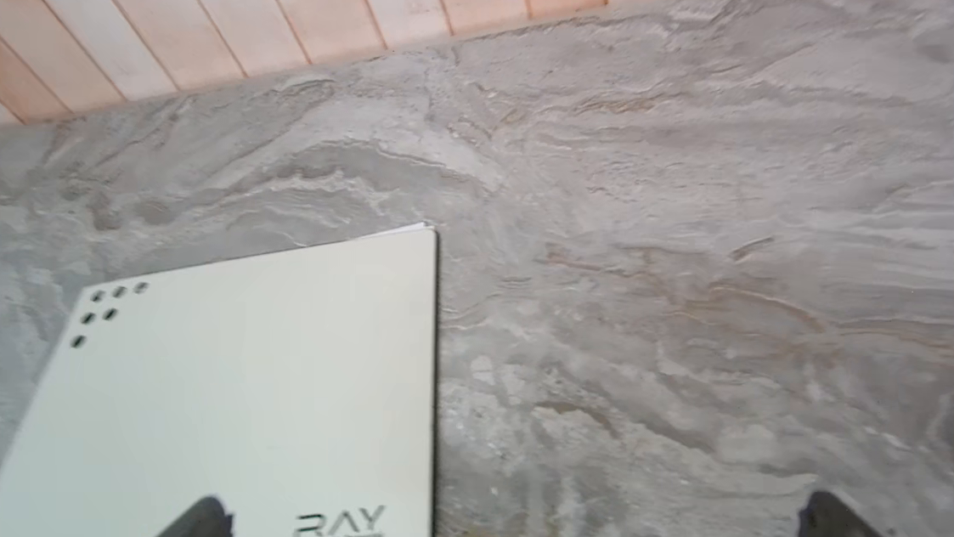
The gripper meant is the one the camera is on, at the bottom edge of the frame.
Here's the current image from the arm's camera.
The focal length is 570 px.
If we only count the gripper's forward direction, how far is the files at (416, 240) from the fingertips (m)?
0.244 metres.

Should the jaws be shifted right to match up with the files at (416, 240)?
No.

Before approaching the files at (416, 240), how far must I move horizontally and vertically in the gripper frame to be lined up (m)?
Left: 0.053 metres, down: 0.090 metres.

